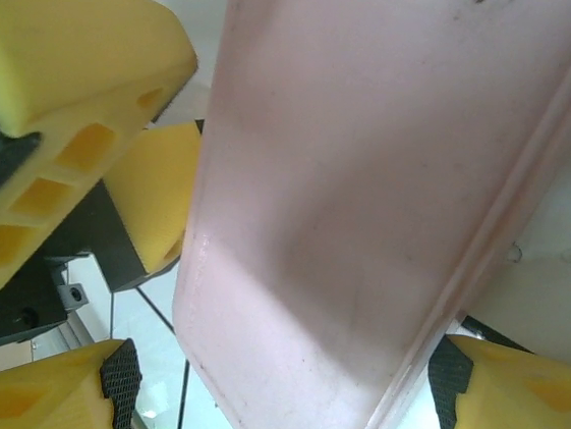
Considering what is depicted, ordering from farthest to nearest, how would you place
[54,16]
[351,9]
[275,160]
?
[275,160] > [351,9] > [54,16]

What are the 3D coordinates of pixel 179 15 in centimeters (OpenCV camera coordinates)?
(-4.7, -8.8, 17.5)

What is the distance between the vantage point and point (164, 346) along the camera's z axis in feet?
0.77

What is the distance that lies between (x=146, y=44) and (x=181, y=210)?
84mm

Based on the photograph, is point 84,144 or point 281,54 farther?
point 281,54

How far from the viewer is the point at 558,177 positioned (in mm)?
84

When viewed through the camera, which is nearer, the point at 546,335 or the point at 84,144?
the point at 84,144

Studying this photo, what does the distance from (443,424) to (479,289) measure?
0.03 m

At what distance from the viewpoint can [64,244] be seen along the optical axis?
148mm

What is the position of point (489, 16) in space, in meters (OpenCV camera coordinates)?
(0.034, -0.033, 0.066)

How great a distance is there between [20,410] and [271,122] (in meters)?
0.08

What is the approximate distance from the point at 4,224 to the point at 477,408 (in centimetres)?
8.7

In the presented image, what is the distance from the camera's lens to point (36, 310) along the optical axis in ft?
0.37

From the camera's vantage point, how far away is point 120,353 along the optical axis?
0.09m

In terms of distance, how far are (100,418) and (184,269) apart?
0.240 feet

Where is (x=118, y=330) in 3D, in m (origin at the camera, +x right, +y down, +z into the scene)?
(-0.121, 0.084, 0.287)

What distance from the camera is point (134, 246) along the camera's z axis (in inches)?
5.87

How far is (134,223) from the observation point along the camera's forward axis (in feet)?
0.49

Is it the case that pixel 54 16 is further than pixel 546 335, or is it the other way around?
pixel 546 335

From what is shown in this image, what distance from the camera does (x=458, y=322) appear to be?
10.3 centimetres

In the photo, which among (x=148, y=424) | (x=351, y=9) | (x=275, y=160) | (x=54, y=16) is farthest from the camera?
(x=148, y=424)

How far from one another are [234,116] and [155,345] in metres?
0.18

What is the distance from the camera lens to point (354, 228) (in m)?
0.09
